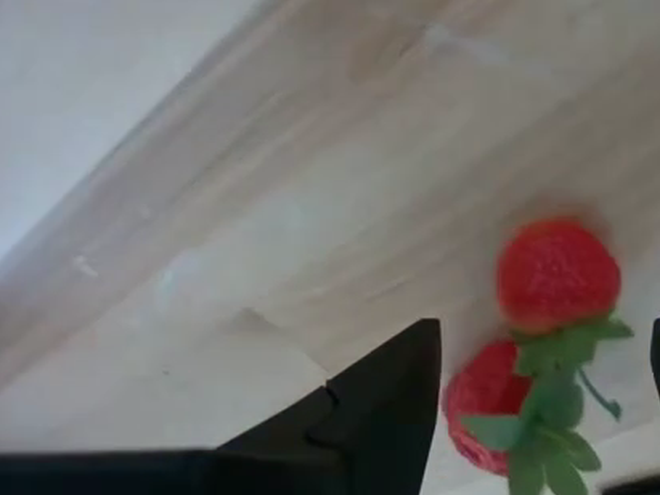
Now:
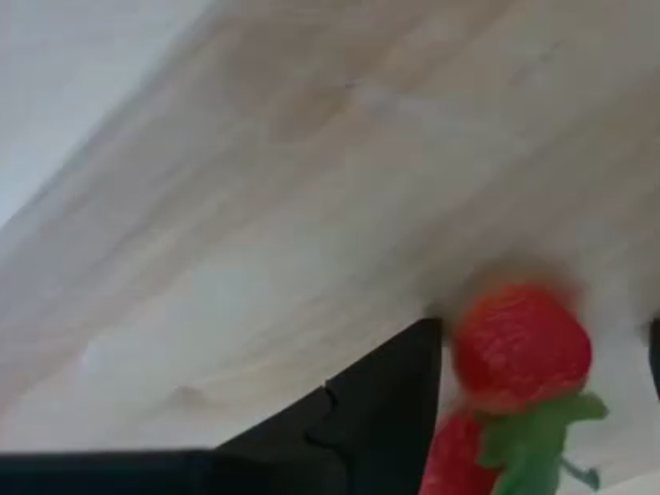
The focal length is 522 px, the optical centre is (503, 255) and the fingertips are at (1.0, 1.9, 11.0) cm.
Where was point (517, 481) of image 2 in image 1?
[547, 403]
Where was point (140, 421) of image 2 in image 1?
[206, 341]
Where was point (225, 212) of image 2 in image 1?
[300, 143]
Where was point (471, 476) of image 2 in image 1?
[507, 386]
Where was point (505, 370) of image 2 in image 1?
[539, 294]
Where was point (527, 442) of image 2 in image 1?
[558, 358]
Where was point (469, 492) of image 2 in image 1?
[504, 400]
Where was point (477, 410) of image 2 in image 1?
[514, 329]
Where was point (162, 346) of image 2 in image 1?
[234, 267]
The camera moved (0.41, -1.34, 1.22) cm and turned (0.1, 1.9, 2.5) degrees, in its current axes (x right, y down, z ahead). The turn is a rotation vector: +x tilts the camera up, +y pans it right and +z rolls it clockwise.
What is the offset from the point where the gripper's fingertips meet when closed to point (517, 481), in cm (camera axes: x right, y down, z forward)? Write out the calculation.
In image 1: (547, 403)
Lens distortion: small
Without the rotation = (547, 403) rotated by (-0.1, -1.9, -2.5) degrees = (536, 402)
Parallax in y = 402 - 481 = -79 px
Pixels from centre = 402 - 255 = 147 px
Depth = (focal length · move down - pixels from centre · move ahead) / parallax = (522 · (-1.34) - 147 · 1.22) / (-79) = (-699.48 - 179.34) / (-79) = -878.82 / (-79) = 11.1 cm
Right of the camera = (x - centre x) · depth / focal length = (517 - 503) · 11.1 / 522 = 0.3 cm
Down from the camera = (y - centre y) · depth / focal length = (481 - 255) · 11.1 / 522 = 4.8 cm
Offset = (right, down, depth) - fingertips = (0.3, 4.8, 11.1) - (1.0, 1.9, 11.0) = (-0.7, 2.9, 0.1) cm
Would closing now pinch that exact spot? no
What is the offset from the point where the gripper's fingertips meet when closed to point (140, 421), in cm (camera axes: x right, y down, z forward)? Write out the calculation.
In image 1: (206, 341)
Lens distortion: small
Without the rotation = (206, 341) rotated by (-0.1, -1.9, -2.5) degrees = (187, 357)
Parallax in y = 357 - 421 = -64 px
Pixels from centre = 357 - 255 = 102 px
Depth = (focal length · move down - pixels from centre · move ahead) / parallax = (522 · (-1.34) - 102 · 1.22) / (-64) = (-699.48 - 124.44) / (-64) = -823.92 / (-64) = 12.9 cm
Right of the camera ≈ -9.1 cm
Down from the camera ≈ 4.2 cm
Offset = (right, down, depth) - fingertips = (-9.1, 4.2, 12.9) - (1.0, 1.9, 11.0) = (-10.1, 2.3, 1.9) cm
Would closing now pinch that exact spot? no
